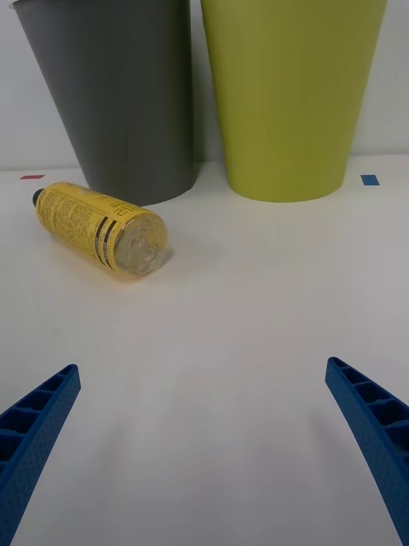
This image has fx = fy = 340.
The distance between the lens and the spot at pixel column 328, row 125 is 36.1 cm.
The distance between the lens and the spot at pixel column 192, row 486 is 16.8 cm.
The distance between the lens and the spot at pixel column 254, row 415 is 19.6 cm.
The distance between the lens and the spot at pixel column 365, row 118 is 49.5 cm.
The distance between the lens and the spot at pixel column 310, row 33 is 30.2 cm.
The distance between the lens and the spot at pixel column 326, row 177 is 40.3 cm.
